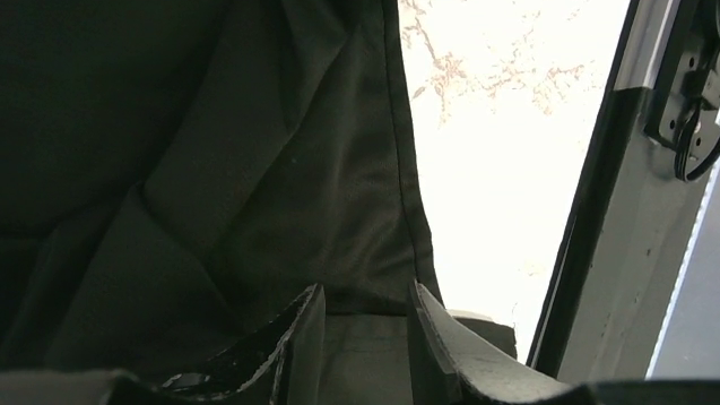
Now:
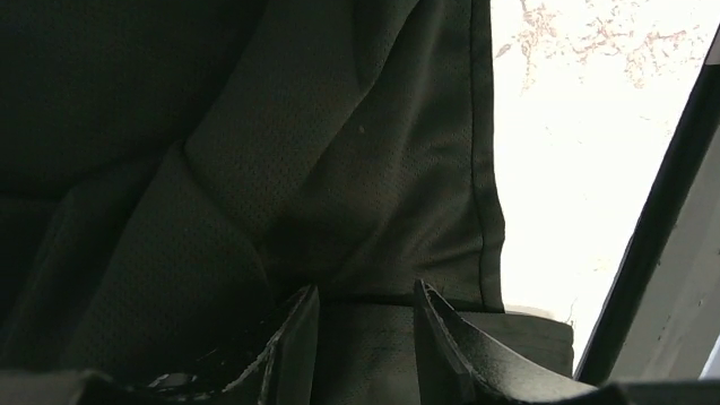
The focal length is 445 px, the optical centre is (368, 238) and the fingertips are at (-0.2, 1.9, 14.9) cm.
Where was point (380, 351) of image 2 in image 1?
[336, 357]
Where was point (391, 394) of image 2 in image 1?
[350, 394]
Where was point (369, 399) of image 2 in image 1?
[327, 399]
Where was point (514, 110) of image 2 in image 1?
[434, 139]
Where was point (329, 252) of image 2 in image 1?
[277, 268]
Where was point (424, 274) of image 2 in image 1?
[369, 284]
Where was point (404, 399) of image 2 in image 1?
[364, 399]
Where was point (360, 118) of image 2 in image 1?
[290, 152]
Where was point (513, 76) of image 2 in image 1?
[430, 113]
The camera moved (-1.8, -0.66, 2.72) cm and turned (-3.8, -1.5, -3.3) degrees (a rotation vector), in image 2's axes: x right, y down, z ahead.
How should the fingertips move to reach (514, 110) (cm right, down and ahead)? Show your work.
Same point in image 1: (434, 139)
Lens distortion: small
Corrected for the turn = (434, 139) rotated by (3.8, 1.5, 3.3) degrees = (454, 111)
Shift in x = 454 - 514 = -60 px
Pixels from centre = 454 - 368 = 86 px
Depth = (focal length * move right - pixels from centre * move ahead) / shift = (445 * (-1.8) - 86 * 2.72) / (-60) = (-801 - 233.92) / (-60) = -1034.92 / (-60) = 17.2 cm
Right of the camera = (x - centre x) * depth / focal length = (514 - 368) * 17.2 / 445 = 5.6 cm
Down from the camera = (y - centre y) * depth / focal length = (110 - 238) * 17.2 / 445 = -4.9 cm
From the fingertips = (right, down, depth) - fingertips = (5.6, -4.9, 17.2) - (-0.2, 1.9, 14.9) = (5.8, -6.8, 2.3) cm
Would the fingertips close on that exact spot? no
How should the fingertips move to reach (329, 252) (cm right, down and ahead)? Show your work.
Same point in image 1: (277, 268)
Lens distortion: small
Corrected for the turn = (277, 268) rotated by (3.8, 1.5, 3.3) degrees = (289, 233)
Shift in x = 289 - 329 = -40 px
Pixels from centre = 289 - 368 = -79 px
Depth = (focal length * move right - pixels from centre * move ahead) / shift = (445 * (-1.8) - (-79) * 2.72) / (-40) = (-801 - (-214.88)) / (-40) = -586.12 / (-40) = 14.7 cm
Right of the camera = (x - centre x) * depth / focal length = (329 - 368) * 14.7 / 445 = -1.3 cm
Down from the camera = (y - centre y) * depth / focal length = (252 - 238) * 14.7 / 445 = 0.5 cm
From the fingertips = (right, down, depth) - fingertips = (-1.3, 0.5, 14.7) - (-0.2, 1.9, 14.9) = (-1.1, -1.4, -0.2) cm
Would the fingertips close on that exact spot? maybe
